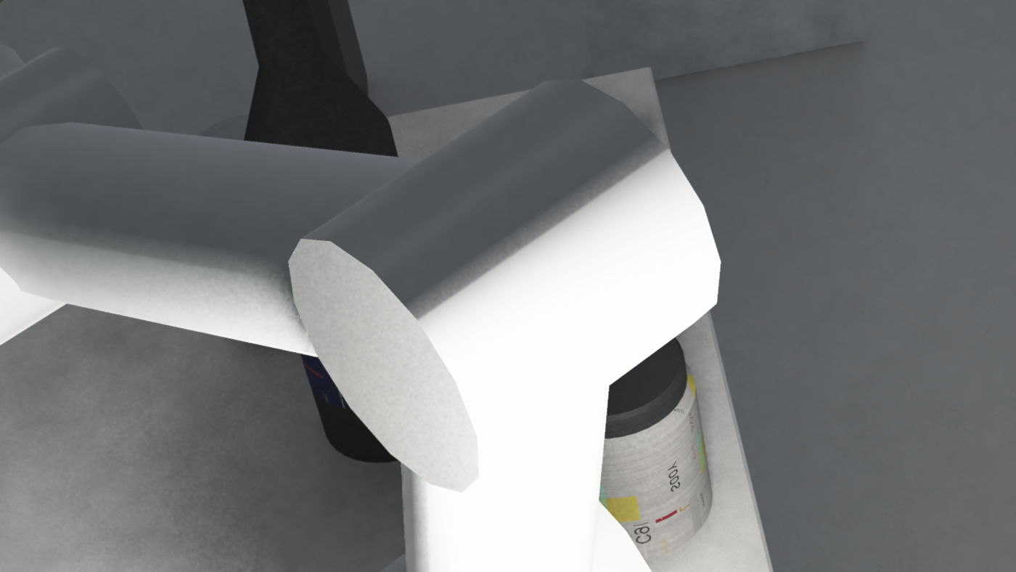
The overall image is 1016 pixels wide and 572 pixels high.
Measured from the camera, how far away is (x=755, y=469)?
239.9 cm

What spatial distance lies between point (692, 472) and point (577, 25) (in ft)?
6.924

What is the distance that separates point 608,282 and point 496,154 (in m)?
0.052

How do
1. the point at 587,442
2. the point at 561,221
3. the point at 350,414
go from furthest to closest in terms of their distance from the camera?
the point at 350,414
the point at 587,442
the point at 561,221

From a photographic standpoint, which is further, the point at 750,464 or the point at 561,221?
the point at 750,464

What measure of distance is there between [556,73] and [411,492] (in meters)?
2.310

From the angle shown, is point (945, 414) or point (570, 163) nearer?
point (570, 163)

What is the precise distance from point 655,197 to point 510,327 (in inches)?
2.53

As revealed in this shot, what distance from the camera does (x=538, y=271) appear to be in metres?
0.641

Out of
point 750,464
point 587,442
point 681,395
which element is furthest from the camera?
point 750,464

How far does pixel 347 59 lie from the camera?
286.6 centimetres

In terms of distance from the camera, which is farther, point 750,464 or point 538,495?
point 750,464

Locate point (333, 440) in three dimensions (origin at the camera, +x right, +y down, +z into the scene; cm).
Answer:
(-9.4, 8.3, 117.2)

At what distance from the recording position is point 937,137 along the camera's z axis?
278.4cm

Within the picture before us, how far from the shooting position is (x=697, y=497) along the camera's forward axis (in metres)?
1.069

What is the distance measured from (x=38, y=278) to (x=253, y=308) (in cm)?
13.8

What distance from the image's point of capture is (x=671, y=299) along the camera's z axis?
66.9 centimetres

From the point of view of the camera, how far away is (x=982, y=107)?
281.5 cm

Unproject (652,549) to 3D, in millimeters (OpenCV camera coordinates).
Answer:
(71, 130, 1068)

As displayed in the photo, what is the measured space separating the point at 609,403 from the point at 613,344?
363mm

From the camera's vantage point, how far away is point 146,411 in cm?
122.7

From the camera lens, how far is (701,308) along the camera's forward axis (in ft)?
2.255

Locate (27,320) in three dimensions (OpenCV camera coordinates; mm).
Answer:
(-193, 14, 875)
